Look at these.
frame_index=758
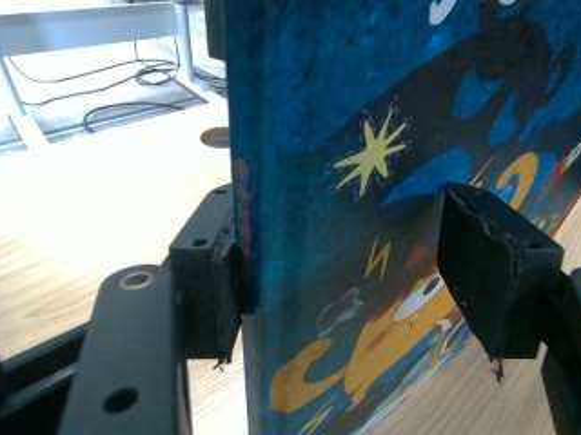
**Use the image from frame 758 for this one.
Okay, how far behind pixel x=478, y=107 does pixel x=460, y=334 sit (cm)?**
12.3

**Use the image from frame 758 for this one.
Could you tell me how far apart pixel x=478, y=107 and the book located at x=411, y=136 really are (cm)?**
2.4

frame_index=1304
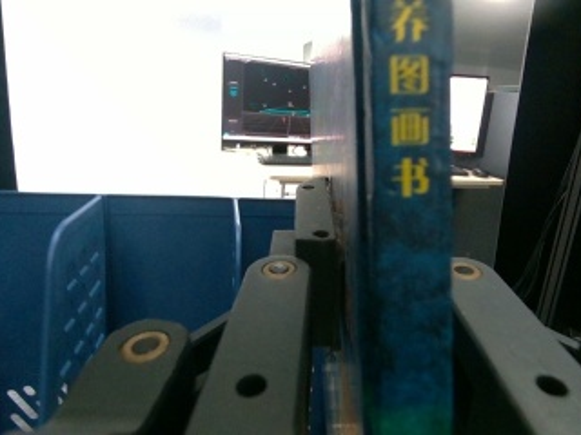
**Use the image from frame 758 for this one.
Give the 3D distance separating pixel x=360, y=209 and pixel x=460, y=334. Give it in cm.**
16.7

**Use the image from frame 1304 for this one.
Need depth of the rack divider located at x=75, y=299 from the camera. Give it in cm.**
21.1

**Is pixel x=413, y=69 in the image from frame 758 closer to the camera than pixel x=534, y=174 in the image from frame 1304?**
Yes

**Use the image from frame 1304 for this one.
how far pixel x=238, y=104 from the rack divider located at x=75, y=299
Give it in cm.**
149.6

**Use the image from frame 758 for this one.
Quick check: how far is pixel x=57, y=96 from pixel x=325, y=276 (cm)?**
216.1

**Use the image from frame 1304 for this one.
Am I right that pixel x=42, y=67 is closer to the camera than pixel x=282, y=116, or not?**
Yes

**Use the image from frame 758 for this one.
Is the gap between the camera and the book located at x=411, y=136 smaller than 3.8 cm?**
No

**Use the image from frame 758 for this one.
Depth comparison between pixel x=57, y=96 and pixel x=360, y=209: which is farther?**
pixel x=57, y=96

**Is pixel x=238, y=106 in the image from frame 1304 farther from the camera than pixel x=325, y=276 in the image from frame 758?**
Yes

